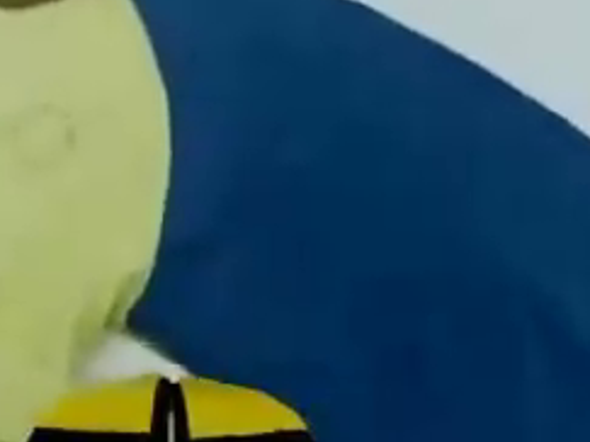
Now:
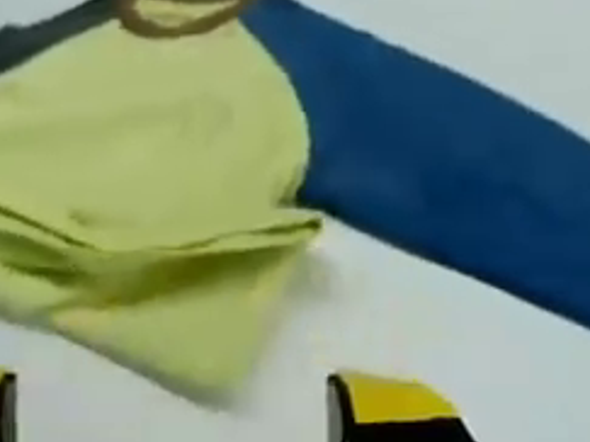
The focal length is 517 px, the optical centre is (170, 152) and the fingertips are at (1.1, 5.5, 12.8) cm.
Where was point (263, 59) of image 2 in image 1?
[134, 33]
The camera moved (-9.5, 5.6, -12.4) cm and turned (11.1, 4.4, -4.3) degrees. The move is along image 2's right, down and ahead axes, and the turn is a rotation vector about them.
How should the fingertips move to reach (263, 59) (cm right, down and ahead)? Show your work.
In image 1: (134, 33)
Lens distortion: small
With the camera's turn undone = (134, 33) rotated by (-11.1, -4.4, 4.3) degrees = (100, 131)
Shift in x = 100 - 263 = -163 px
Pixels from centre = 100 - 170 = -70 px
Depth = (focal length * move right - pixels from centre * move ahead) / shift = (517 * (-9.5) - (-70) * (-12.4)) / (-163) = (-4911.5 - 868) / (-163) = -5779.5 / (-163) = 35.5 cm
Right of the camera: about 6.6 cm
Down from the camera: about -6.5 cm
Offset = (right, down, depth) - fingertips = (6.6, -6.5, 35.5) - (1.1, 5.5, 12.8) = (5.5, -12.0, 22.7) cm
If I closed now, would that point be between the fingertips? no
